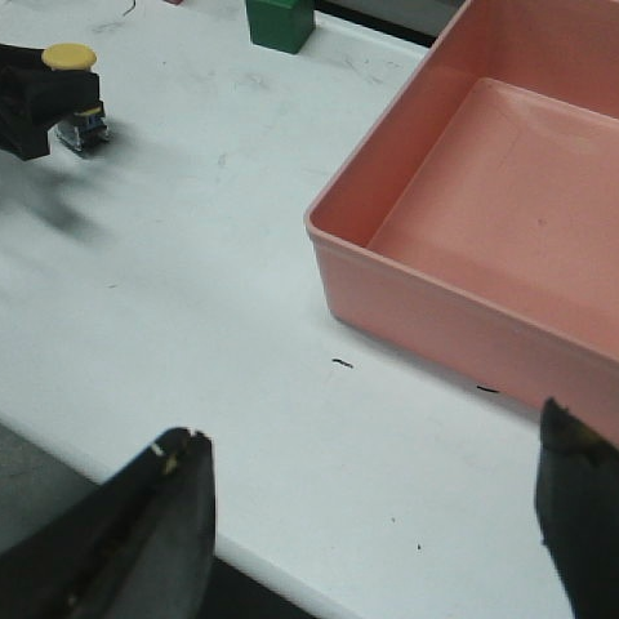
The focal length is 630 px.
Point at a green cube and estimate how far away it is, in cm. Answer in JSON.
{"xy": [280, 25], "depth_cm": 59.6}
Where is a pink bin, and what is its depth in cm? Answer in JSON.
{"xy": [538, 225], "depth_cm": 49.6}
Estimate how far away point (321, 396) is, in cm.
41.7
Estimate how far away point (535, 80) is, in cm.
57.1
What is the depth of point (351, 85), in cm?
59.4
